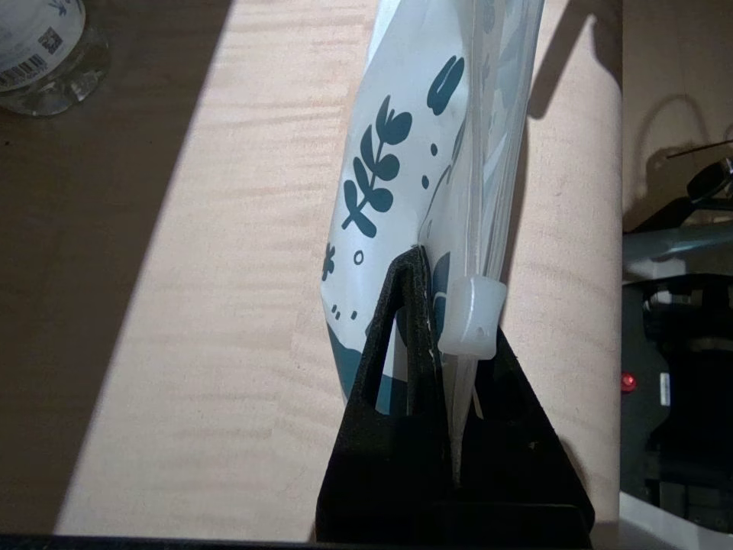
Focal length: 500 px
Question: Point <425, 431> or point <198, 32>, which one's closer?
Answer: Point <425, 431> is nearer the lens.

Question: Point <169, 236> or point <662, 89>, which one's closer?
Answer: Point <169, 236> is nearer the lens.

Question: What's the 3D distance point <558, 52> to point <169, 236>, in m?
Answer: I get 0.197 m.

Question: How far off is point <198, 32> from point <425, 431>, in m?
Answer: Somewhere around 0.267 m.

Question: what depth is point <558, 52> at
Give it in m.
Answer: Somewhere near 0.227 m.

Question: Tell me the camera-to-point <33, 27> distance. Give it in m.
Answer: It's roughly 0.229 m from the lens.

